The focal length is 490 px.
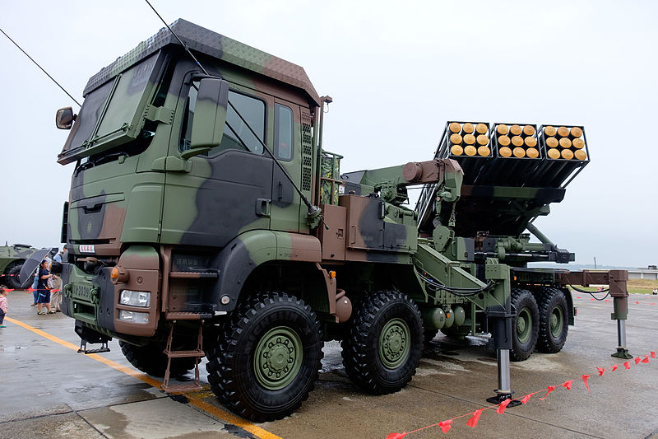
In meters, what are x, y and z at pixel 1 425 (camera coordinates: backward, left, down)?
(-4.13, 2.78, 1.74)

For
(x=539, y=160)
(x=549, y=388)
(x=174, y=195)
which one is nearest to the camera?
(x=174, y=195)

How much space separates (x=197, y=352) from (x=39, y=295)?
1001cm

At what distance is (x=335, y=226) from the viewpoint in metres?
5.31

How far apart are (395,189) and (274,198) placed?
3530mm

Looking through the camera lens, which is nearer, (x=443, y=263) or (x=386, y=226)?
(x=386, y=226)

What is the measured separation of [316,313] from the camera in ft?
16.8

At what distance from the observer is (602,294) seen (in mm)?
27844

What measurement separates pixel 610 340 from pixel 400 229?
22.4 feet

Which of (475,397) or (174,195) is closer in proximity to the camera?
(174,195)

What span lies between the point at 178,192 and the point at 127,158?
2.23 ft

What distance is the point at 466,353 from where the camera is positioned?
8.36 m

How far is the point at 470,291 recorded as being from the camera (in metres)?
6.38

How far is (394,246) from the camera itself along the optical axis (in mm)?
5938

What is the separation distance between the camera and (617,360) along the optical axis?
7996mm

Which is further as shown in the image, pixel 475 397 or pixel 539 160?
pixel 539 160

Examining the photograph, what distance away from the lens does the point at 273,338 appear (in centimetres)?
448

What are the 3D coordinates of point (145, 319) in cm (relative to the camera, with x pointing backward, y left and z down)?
(-390, 147, 80)

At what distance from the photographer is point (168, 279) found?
4.02m

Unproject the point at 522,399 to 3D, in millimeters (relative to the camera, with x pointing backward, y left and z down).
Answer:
(-5406, -2149, 1998)

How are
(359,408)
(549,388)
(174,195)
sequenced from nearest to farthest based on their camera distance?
(174,195), (359,408), (549,388)

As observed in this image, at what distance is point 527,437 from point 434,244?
4.02 m

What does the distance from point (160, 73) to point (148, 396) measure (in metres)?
3.28
